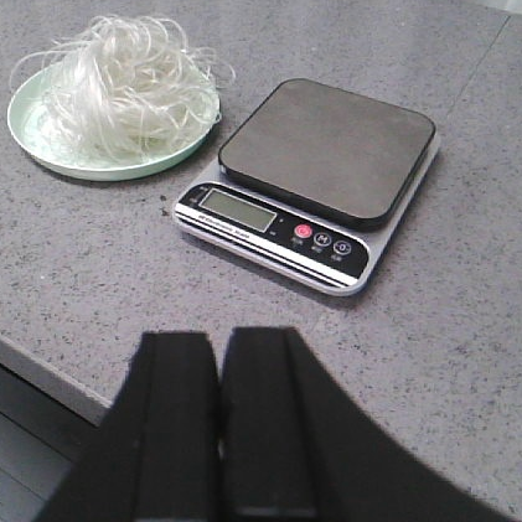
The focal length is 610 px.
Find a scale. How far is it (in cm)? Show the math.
Position in the image: (306, 192)
Opposite edges: (233, 135), (397, 223)
Size in the image = √((397 − 233)² + (223 − 135)²) = 186 px
True size ≈ 14.0 cm
Distance = focal length × true size ÷ size in the image = 610 × 14.0 ÷ 186 = 45.9 cm
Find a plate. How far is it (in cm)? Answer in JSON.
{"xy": [26, 107], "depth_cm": 54.9}
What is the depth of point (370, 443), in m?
0.08
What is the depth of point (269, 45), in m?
0.66
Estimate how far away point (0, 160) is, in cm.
51.3
